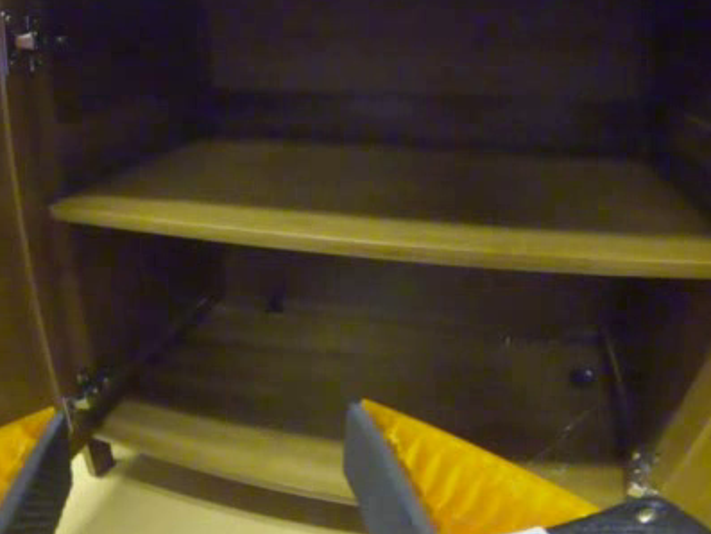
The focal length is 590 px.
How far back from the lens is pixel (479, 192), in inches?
Close to 5.4 in.
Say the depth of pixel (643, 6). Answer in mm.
153 mm or so.
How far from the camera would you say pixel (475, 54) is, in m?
Around 0.175 m.
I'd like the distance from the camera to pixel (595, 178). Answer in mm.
The depth is 150 mm.
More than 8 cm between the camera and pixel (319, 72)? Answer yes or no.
Yes.
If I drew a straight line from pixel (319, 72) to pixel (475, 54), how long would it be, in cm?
Looks like 5.6 cm.
